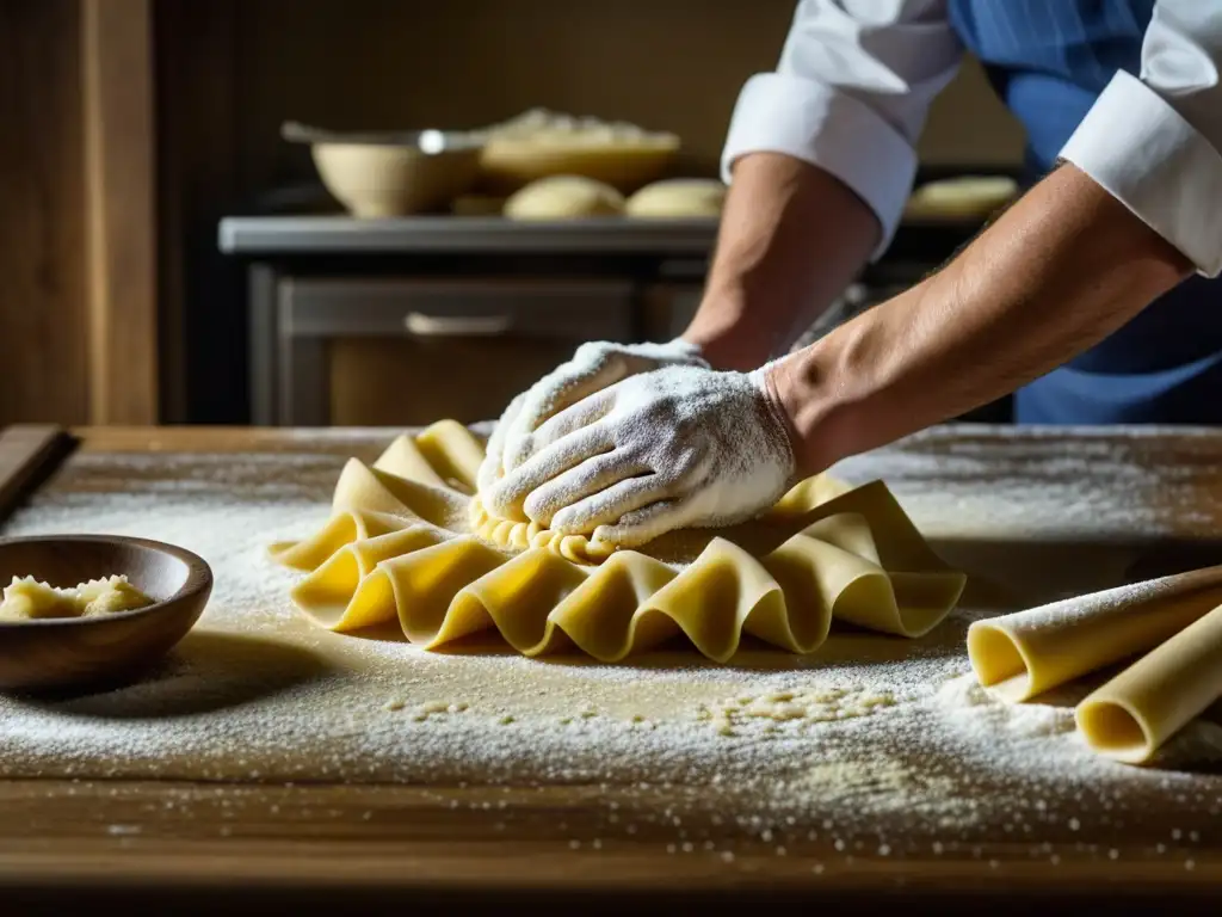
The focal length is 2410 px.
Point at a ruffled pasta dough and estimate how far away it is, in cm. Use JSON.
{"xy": [598, 588], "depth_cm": 152.9}
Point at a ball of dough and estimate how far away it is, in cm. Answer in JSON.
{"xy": [563, 199], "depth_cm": 255.9}
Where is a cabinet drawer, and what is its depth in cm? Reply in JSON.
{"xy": [458, 308], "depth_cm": 255.8}
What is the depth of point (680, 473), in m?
1.597
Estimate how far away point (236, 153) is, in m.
2.929
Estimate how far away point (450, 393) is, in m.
2.587
